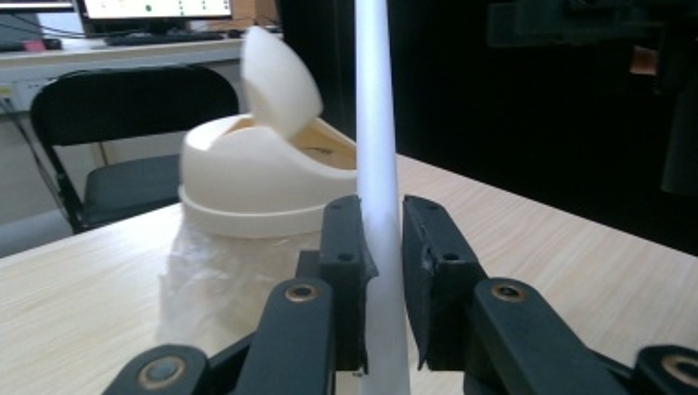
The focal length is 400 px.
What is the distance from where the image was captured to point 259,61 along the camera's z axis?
226 mm

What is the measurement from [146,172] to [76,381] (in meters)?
1.018

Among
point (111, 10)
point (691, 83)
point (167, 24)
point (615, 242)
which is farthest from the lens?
point (167, 24)

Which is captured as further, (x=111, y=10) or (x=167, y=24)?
(x=167, y=24)

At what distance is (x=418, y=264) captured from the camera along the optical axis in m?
0.086

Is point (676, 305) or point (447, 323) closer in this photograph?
point (447, 323)

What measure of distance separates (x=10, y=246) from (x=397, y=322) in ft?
5.481

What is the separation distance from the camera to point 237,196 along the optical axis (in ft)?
0.743

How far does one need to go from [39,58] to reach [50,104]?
1.808 feet

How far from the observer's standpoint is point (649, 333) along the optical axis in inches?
13.14

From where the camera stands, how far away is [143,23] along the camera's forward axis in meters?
1.596

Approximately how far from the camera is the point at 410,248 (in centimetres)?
9.5

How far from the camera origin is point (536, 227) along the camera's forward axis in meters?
0.483

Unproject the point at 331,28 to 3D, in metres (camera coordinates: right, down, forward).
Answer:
(-0.064, -0.614, 1.464)

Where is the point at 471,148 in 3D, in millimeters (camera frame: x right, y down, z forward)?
(370, -147, 1219)

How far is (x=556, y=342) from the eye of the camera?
0.057 m

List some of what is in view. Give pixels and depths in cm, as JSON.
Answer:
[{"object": "tube", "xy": [375, 168], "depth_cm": 12.1}, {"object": "bin", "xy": [259, 192], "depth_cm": 22.4}]
